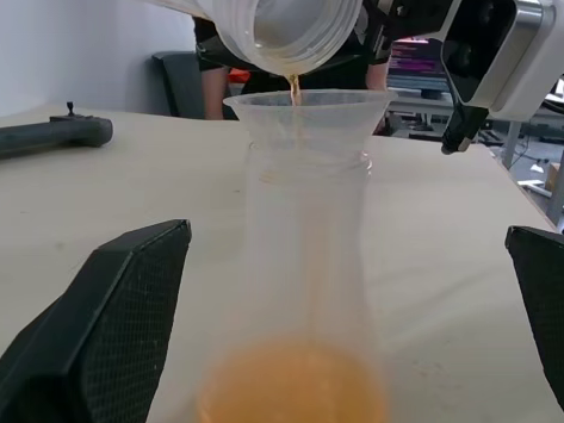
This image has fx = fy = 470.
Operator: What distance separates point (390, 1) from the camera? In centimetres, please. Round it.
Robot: 18 centimetres
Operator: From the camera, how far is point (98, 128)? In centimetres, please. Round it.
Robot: 69 centimetres
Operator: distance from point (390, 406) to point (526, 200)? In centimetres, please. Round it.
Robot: 39 centimetres
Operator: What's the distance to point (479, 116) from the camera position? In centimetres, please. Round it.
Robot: 18 centimetres
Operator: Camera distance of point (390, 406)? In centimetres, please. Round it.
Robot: 22 centimetres
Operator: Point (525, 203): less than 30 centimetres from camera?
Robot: no
